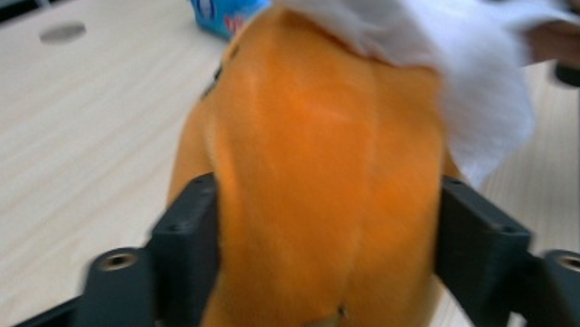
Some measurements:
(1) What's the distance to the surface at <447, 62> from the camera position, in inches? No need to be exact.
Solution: Approx. 4 in
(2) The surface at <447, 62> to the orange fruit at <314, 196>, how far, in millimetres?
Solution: Approx. 58 mm
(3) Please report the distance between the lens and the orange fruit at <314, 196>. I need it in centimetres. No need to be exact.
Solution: Approx. 8 cm
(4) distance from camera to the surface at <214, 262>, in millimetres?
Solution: Approx. 79 mm
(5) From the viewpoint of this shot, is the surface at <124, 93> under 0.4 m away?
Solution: Yep
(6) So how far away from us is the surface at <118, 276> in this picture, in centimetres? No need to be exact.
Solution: Approx. 6 cm
